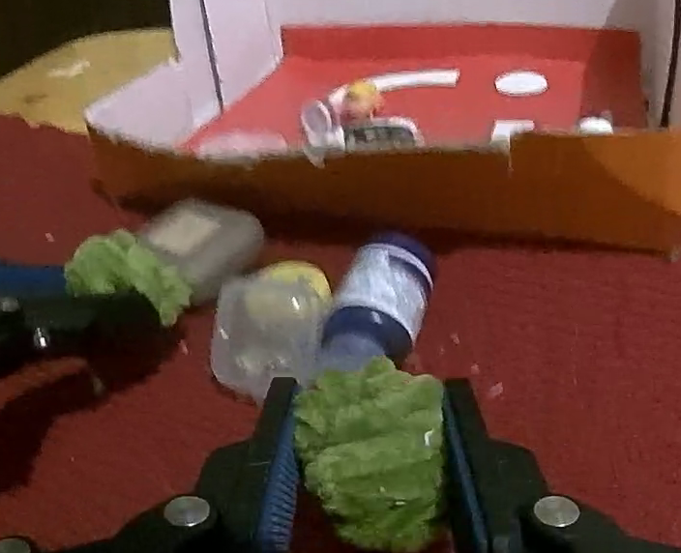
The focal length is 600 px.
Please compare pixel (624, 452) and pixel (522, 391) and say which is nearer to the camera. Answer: Pixel (624, 452) is closest.
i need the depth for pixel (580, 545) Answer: Pixel (580, 545) sits about 6.6 cm away.
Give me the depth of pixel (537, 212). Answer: About 20.2 cm.
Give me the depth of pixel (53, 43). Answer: Roughly 126.4 cm.
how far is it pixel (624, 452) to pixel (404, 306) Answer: It's about 7.5 cm.
